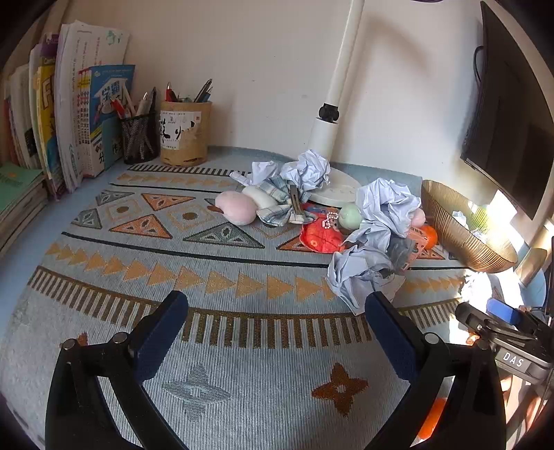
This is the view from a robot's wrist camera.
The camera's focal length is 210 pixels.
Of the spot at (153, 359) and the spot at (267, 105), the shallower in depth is the spot at (153, 359).
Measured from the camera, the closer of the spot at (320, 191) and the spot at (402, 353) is the spot at (402, 353).
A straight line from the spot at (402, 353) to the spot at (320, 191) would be 281 millimetres long.
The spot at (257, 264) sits 205 millimetres from the camera.
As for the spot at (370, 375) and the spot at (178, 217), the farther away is the spot at (178, 217).
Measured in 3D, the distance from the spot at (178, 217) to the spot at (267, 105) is 290 millimetres.
